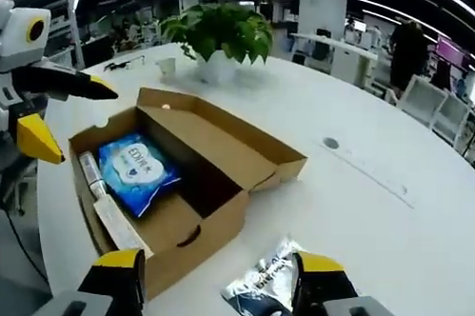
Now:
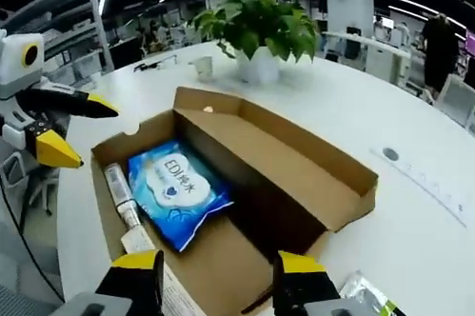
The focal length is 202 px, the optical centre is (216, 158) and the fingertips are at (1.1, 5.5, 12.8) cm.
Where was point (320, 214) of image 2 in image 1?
[238, 179]
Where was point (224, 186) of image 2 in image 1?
[174, 166]
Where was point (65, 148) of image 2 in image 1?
[46, 136]
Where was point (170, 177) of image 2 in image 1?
[133, 161]
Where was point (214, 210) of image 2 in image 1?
[165, 184]
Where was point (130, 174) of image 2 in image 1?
[100, 160]
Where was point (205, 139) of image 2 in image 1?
[161, 131]
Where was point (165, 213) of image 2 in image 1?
[127, 189]
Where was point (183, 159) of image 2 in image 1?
[143, 147]
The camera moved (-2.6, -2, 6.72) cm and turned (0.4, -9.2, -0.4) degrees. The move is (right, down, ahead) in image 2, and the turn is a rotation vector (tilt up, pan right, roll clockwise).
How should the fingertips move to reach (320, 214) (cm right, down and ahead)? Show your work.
Match in image 1: (238, 179)
Lens distortion: too large to triangulate
Estimated depth: about 14.7 cm
Right of the camera: about 8.6 cm
Down from the camera: about 4.7 cm
Offset = (right, down, depth) - fingertips = (8.6, 4.7, 14.7) - (1.1, 5.5, 12.8) = (7.5, -0.8, 1.9) cm
If I closed now, would that point be between the fingertips? no
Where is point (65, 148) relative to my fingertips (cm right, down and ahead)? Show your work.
Match in image 1: (46, 136)
Lens distortion: too large to triangulate
Estimated depth: about 13.5 cm
Right of the camera: about -12.8 cm
Down from the camera: about -0.9 cm
Offset = (right, down, depth) - fingertips = (-12.8, -0.9, 13.5) - (1.1, 5.5, 12.8) = (-13.9, -6.4, 0.7) cm
If I closed now, would that point be between the fingertips? no
